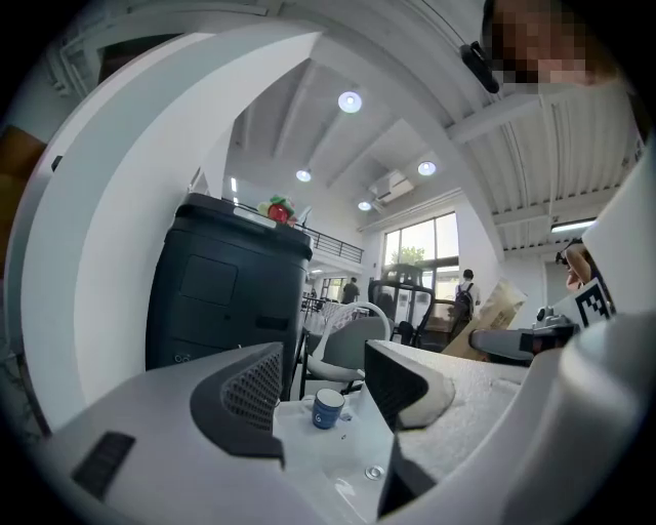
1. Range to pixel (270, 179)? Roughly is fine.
Somewhere near 5.3 m.
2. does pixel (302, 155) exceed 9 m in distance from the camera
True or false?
false
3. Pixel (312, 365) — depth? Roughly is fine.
Around 0.7 m.
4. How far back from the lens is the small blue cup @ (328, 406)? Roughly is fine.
0.3 m from the camera.
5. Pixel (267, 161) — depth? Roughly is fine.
About 5.0 m.
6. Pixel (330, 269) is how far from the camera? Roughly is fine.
Pixel (330, 269) sits about 6.9 m away.
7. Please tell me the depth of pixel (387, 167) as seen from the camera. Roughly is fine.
It's 4.7 m away.
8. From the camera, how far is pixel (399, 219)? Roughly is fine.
5.9 m.
